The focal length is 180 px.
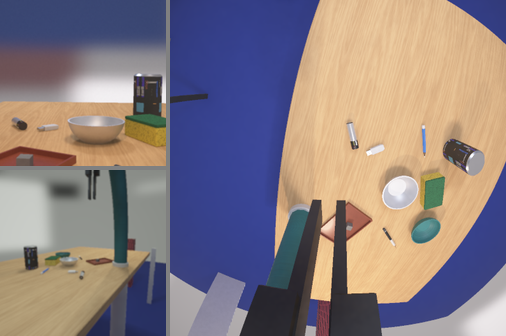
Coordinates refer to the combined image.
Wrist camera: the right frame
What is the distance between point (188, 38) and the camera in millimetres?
939

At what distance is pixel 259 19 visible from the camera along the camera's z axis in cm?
96.9

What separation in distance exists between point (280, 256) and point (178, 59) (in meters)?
2.092

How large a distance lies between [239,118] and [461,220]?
1.625 meters

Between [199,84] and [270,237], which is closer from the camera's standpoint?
[199,84]

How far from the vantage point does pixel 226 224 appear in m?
1.731

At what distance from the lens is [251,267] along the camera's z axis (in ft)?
6.659

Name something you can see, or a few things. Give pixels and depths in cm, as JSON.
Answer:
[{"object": "sponge", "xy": [431, 190], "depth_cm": 44.9}, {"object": "block", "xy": [349, 226], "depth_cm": 51.4}, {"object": "pencil", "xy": [424, 139], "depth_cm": 42.5}, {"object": "USB stick", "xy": [375, 149], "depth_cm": 43.5}, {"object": "battery", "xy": [352, 135], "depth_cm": 41.4}, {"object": "can", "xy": [464, 156], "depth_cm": 34.5}]

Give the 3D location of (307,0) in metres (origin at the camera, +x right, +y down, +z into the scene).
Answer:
(-0.242, -1.313, 0.922)

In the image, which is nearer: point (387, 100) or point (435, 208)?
point (387, 100)

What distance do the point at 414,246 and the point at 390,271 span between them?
0.164 metres

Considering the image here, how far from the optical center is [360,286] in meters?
0.688

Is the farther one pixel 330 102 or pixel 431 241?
pixel 431 241

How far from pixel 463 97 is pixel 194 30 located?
214.9 centimetres

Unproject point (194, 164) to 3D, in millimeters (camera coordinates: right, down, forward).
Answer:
(-1524, -36, 1438)

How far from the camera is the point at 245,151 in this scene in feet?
4.587

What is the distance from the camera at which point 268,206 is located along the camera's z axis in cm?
160.9

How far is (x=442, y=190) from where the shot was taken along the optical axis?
450 mm
